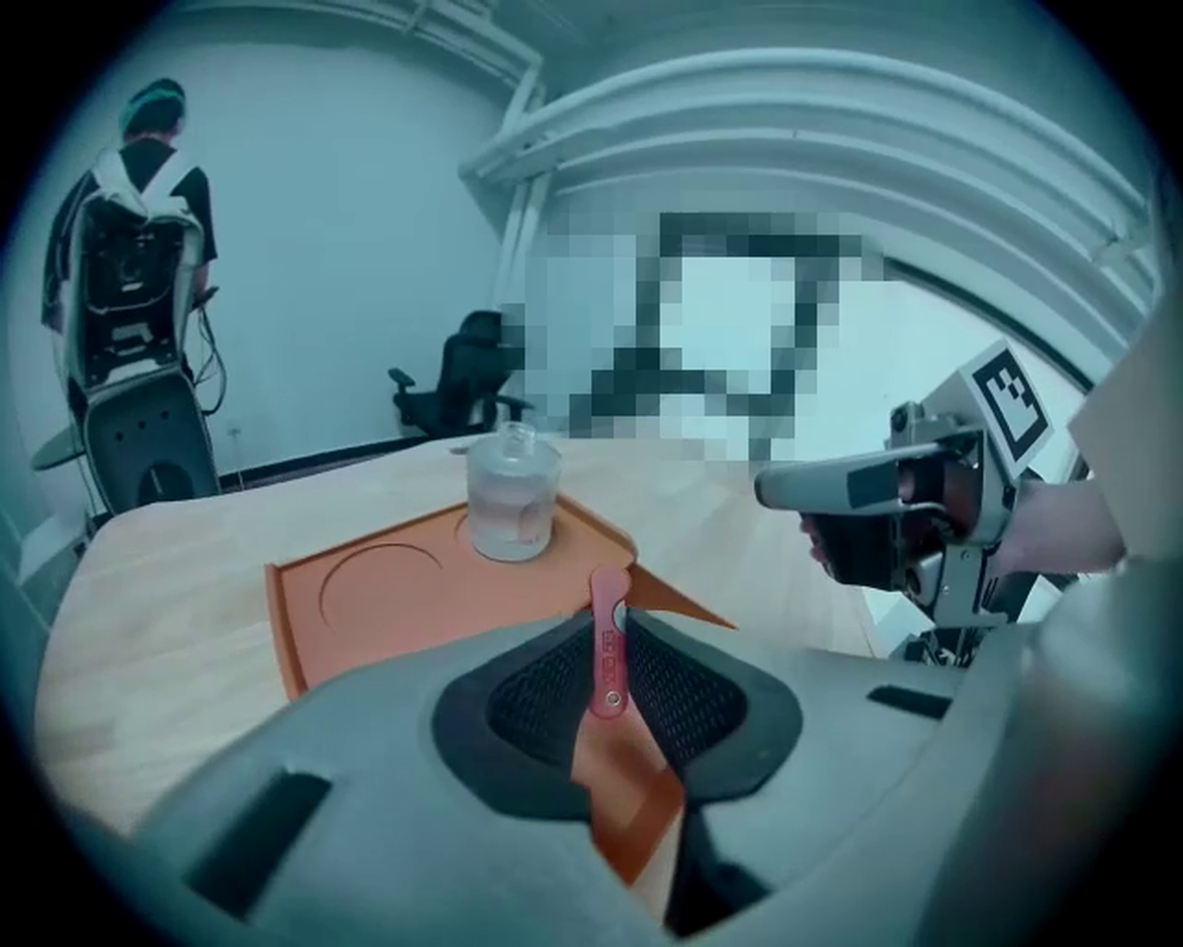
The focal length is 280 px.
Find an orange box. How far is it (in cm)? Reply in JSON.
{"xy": [370, 603], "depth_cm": 13.4}
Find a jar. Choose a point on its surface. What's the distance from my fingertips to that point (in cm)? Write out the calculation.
Where the fingertips would meet: pixel (616, 602), depth ≈ 11.0 cm
Jar: pixel (512, 492), depth ≈ 17.1 cm
Ahead = object depth - fingertip depth = 17.1 - 11.0 = 6.1 cm
Right of the fingertips ≈ -6.1 cm
Down from the fingertips ≈ -4.2 cm
Total distance = sqrt(ahead^2 + right^2 + down^2) = sqrt(6.1^2 + (-6.1)^2 + (-4.2)^2) = 9.6 cm
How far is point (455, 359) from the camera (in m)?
1.138
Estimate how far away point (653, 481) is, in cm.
55.3
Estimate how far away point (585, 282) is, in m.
1.426
